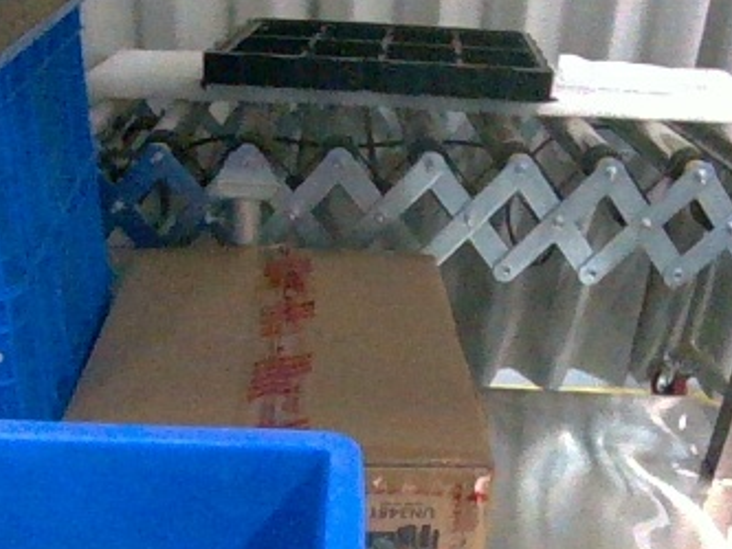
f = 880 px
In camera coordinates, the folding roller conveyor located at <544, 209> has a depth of 1.129 meters.
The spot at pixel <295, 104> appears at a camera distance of 1.211 meters.
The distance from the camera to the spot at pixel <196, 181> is 1.110 meters.
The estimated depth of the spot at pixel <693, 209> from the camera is 1.179 meters.
